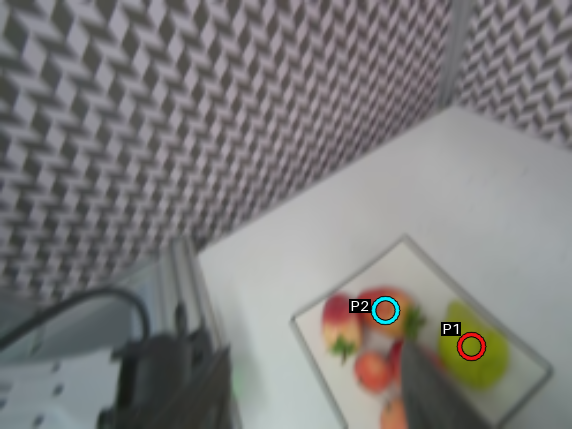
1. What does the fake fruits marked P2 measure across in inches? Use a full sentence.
Measured across, the fake fruits marked P2 comes to 2.2 inches.
